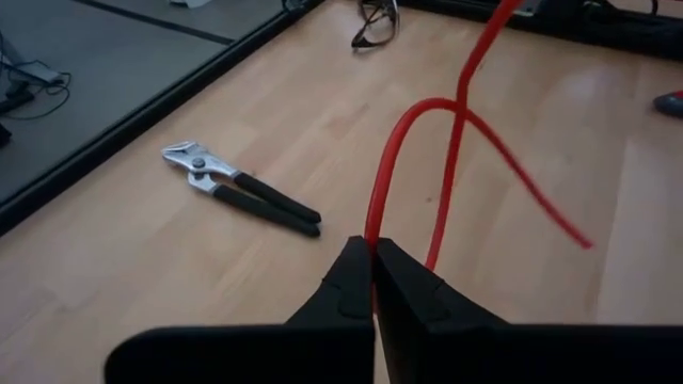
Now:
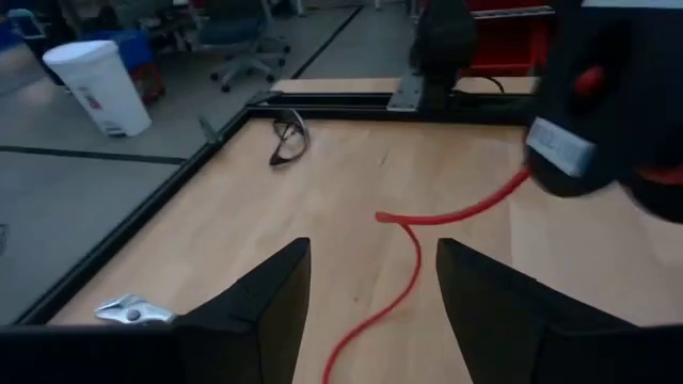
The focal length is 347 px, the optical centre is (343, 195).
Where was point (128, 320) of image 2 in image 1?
[194, 167]
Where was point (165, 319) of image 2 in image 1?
[230, 174]
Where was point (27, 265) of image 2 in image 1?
[87, 116]
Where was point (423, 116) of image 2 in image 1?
[538, 25]
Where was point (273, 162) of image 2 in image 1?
[356, 44]
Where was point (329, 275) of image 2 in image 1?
[403, 170]
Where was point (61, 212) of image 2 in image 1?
[119, 72]
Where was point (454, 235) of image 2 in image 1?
[550, 160]
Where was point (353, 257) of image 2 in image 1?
[432, 158]
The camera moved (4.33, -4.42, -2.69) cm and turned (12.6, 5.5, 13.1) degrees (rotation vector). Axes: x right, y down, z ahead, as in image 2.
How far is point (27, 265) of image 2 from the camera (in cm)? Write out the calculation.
Match in image 1: (87, 116)
Lens distortion: small
Without the rotation = (87, 116) rotated by (-12.6, -5.5, -13.1) degrees = (30, 258)
Disparity in y = 258 − 265 = -7 px, too small to triangulate
Depth by eye ≈ 159.6 cm
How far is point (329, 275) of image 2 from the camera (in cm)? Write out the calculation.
Match in image 1: (403, 170)
Lens distortion: small
Without the rotation = (403, 170) rotated by (-12.6, -5.5, -13.1) degrees = (371, 237)
Disparity in x = 371 − 329 = 42 px
Pixels from centre = 371 − 343 = 28 px
Depth = (focal length × move right − pixels from centre × move ahead) ÷ disparity = (347 × 4.33 − 28 × (-2.69)) ÷ 42 = (1502.51 − (-75.32)) ÷ 42 = 1577.83 ÷ 42 = 37.6 cm
